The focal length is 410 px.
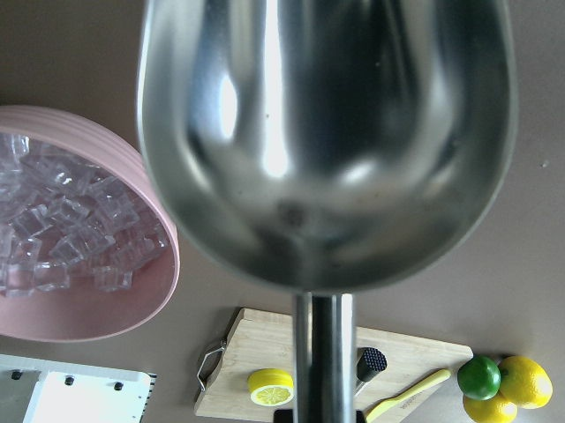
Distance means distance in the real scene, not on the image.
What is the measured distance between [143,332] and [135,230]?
220mm

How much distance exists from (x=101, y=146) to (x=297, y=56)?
15.2 centimetres

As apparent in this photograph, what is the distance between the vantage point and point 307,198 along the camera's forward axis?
0.153 metres

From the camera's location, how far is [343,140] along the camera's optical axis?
155mm

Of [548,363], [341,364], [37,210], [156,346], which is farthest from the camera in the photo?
[548,363]

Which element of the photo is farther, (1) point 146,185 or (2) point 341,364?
(1) point 146,185

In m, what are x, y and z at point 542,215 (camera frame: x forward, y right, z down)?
(0.420, 0.267, 0.005)

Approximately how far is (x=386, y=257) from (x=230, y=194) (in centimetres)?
5.7

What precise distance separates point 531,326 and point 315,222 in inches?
21.03

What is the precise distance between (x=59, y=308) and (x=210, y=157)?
0.283 metres

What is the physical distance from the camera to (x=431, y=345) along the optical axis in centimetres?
53.7

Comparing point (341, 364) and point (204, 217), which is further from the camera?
point (204, 217)

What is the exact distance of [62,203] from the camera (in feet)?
1.035

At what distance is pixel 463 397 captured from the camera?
617 mm

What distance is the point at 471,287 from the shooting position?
48.4cm

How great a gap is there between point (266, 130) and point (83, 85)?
0.213 m

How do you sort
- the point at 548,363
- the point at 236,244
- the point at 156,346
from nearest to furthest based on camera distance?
the point at 236,244 < the point at 156,346 < the point at 548,363

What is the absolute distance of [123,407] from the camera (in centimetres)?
55.0

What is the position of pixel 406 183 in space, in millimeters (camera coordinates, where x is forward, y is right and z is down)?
(145, 44, -9)

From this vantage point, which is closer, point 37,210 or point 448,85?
point 448,85

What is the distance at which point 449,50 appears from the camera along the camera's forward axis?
138 mm

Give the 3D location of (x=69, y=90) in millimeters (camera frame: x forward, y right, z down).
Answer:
(304, -160, -90)

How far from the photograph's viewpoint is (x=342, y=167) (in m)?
0.156
